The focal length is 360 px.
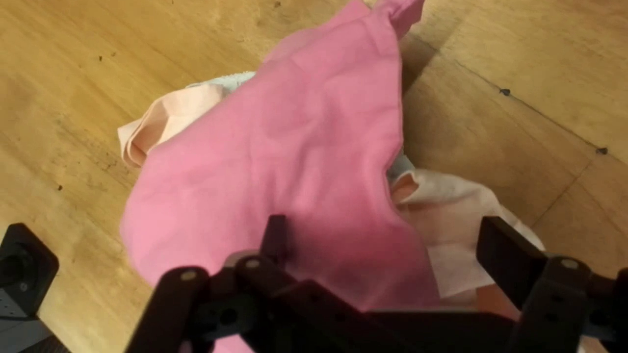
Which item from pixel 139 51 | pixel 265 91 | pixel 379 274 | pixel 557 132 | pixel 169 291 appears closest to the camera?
pixel 169 291

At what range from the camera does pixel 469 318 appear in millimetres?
93

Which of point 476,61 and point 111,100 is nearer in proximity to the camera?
point 476,61

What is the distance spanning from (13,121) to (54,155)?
0.227ft

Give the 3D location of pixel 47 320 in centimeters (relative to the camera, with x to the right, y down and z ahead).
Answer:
(-29.8, 15.9, 40.2)

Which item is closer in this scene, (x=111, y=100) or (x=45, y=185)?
(x=111, y=100)

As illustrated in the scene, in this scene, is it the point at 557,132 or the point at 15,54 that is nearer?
the point at 557,132

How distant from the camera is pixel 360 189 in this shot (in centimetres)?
15.6

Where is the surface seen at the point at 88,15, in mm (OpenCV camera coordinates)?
(-218, -156, 346)

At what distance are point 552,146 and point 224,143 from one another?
8.16 inches

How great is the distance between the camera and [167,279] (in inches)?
4.14

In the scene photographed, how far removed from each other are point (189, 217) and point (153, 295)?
77 millimetres

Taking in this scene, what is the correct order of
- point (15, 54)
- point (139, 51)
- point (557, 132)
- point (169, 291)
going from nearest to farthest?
point (169, 291), point (557, 132), point (139, 51), point (15, 54)

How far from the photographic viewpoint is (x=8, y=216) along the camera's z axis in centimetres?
40.7

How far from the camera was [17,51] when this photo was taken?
1.246ft

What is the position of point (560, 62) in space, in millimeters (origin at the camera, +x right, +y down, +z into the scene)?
(155, -74, 228)

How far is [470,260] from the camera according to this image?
17.6cm

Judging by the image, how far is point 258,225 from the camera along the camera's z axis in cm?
16.0

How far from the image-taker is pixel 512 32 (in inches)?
9.26

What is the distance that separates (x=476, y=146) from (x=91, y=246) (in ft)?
1.232

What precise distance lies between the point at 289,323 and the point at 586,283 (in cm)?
8.8

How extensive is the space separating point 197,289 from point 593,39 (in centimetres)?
26.5

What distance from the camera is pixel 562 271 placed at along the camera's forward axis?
4.36 inches
